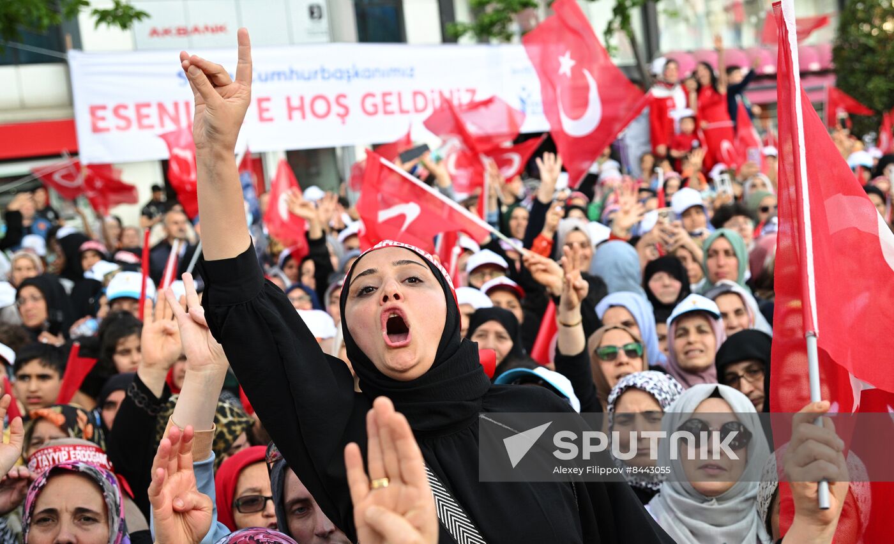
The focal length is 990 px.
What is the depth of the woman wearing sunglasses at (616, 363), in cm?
432.4
